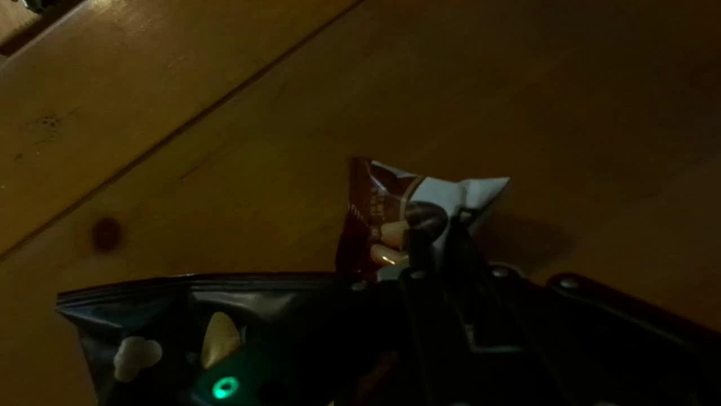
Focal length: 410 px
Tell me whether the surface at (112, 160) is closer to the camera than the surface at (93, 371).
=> no
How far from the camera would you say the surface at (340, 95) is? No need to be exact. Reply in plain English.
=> About 8 inches from the camera.
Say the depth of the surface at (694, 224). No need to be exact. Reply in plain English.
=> The depth is 8 inches.
